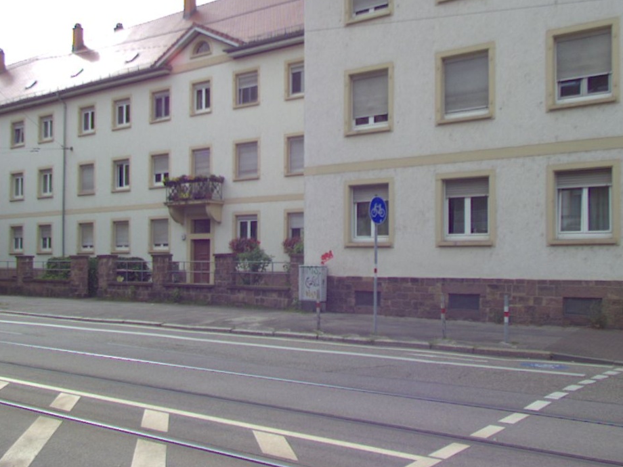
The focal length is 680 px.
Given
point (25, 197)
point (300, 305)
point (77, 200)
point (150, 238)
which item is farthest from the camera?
point (25, 197)

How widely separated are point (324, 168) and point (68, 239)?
2079 centimetres

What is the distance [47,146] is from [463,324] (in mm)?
27624

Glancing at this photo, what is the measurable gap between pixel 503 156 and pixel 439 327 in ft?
13.8

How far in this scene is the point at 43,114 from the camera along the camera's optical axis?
3670 cm

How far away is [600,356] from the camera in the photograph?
1245 cm

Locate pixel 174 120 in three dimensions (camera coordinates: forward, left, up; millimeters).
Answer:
(30903, 6359, 5078)

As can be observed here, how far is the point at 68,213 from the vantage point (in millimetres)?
35116

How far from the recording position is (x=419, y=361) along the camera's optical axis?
11356 mm

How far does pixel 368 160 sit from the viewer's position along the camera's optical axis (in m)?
18.3

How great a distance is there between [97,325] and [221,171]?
1234cm

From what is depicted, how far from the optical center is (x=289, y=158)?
27.4 m

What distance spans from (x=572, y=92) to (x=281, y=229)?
1251 cm

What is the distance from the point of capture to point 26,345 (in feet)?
40.4

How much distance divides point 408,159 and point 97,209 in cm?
2091

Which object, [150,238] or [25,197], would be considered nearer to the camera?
[150,238]

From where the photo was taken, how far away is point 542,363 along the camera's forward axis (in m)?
12.4

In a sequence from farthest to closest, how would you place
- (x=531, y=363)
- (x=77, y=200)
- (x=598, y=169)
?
1. (x=77, y=200)
2. (x=598, y=169)
3. (x=531, y=363)

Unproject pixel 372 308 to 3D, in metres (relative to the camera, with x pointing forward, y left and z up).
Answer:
(18.16, -1.61, -1.95)

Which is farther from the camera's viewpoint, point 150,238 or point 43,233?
point 43,233

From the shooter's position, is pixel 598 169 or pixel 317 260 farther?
pixel 317 260

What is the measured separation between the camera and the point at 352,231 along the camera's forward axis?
18686 millimetres

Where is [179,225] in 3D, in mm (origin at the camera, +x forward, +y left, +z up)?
(30044, 5977, 333)
